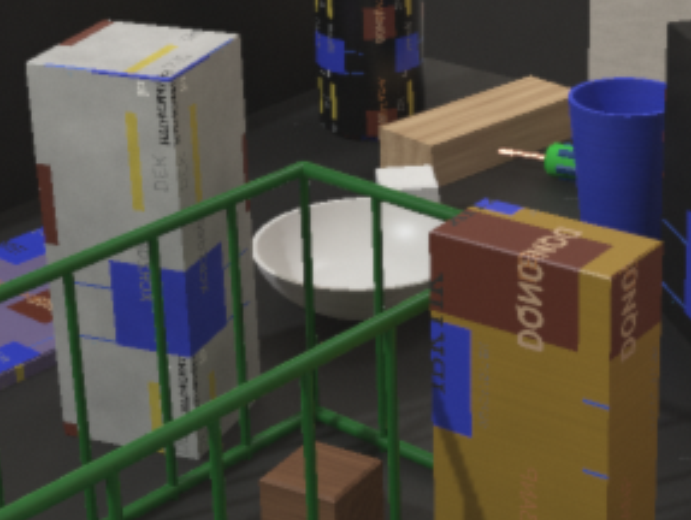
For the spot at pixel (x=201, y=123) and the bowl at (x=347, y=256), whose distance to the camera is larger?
The bowl at (x=347, y=256)

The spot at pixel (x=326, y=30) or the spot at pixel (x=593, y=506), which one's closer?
The spot at pixel (x=593, y=506)

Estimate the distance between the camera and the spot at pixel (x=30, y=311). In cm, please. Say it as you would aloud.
One hundred six centimetres

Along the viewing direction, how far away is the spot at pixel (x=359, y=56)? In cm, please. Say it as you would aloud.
One hundred twenty-eight centimetres

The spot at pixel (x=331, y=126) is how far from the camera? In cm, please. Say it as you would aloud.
One hundred thirty-one centimetres

